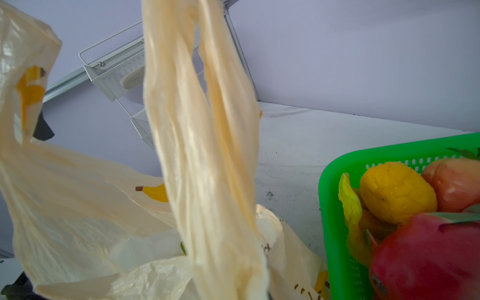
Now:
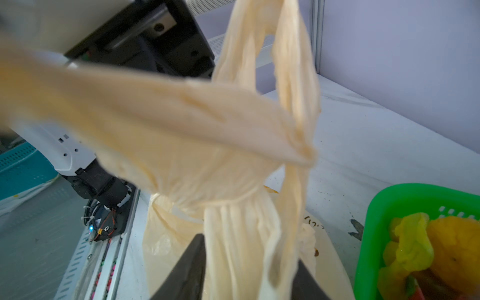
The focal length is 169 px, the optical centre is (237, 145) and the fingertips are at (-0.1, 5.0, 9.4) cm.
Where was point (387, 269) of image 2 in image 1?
[349, 232]
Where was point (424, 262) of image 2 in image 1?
[357, 209]
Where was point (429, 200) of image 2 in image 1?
[355, 163]
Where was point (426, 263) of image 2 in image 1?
[359, 209]
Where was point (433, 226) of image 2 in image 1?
[361, 181]
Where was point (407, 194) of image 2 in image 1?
[340, 165]
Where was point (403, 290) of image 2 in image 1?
[365, 243]
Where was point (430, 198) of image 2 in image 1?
[355, 162]
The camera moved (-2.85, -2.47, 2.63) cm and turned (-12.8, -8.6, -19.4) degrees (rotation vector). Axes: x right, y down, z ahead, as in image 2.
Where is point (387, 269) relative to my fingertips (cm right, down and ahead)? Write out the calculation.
In image 1: (349, 232)
Lens distortion: small
With the camera's turn undone = (349, 232) rotated by (12.8, 8.6, 19.4) degrees = (343, 230)
Shift in x = 343 − 387 = -44 px
Pixels from centre = 343 − 237 = 106 px
Depth = (focal length × move right − pixels from centre × move ahead) ÷ shift = (169 × (-2.85) − 106 × 2.63) ÷ (-44) = (-481.65 − 278.78) ÷ (-44) = -760.43 ÷ (-44) = 17.3 cm
Right of the camera ≈ 15.5 cm
Down from the camera ≈ 12.0 cm
Offset = (right, down, depth) − fingertips = (15.5, 12.0, 17.3) − (-0.1, 5.0, 9.4) = (15.6, 7.0, 7.9) cm
If I closed now, would that point be between the fingertips? no
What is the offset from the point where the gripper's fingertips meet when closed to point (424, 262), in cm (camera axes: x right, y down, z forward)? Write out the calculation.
In image 1: (357, 209)
Lens distortion: small
With the camera's turn undone = (357, 209) rotated by (12.8, 8.6, 19.4) degrees = (362, 214)
Shift in x = 362 − 424 = -62 px
Pixels from centre = 362 − 237 = 125 px
Depth = (focal length × move right − pixels from centre × move ahead) ÷ shift = (169 × (-2.85) − 125 × 2.63) ÷ (-62) = (-481.65 − 328.75) ÷ (-62) = -810.4 ÷ (-62) = 13.1 cm
Right of the camera ≈ 14.6 cm
Down from the camera ≈ 8.6 cm
Offset = (right, down, depth) − fingertips = (14.6, 8.6, 13.1) − (-0.1, 5.0, 9.4) = (14.7, 3.6, 3.7) cm
If I closed now, would that point be between the fingertips? no
